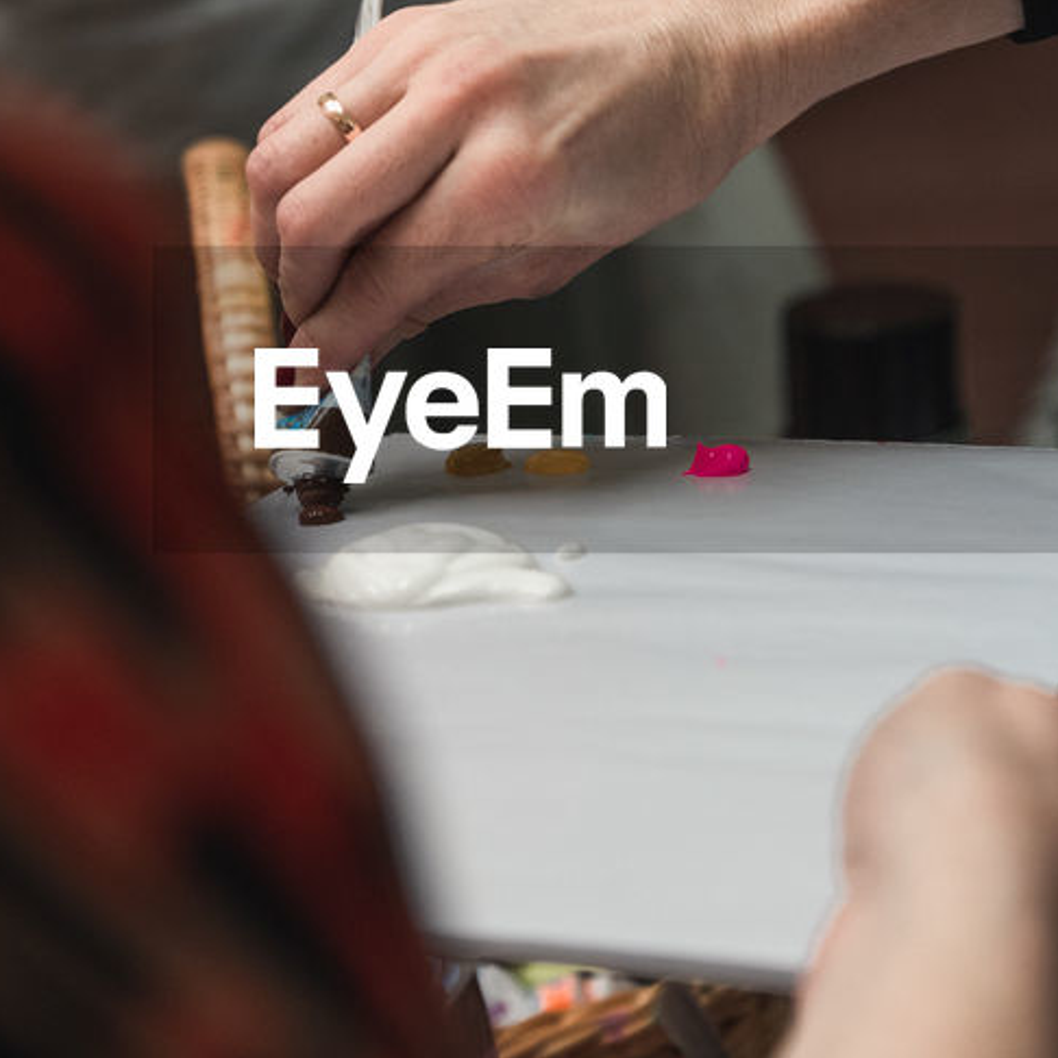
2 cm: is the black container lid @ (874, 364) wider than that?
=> yes
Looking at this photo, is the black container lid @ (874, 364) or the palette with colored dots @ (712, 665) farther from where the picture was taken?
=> It would be the black container lid.
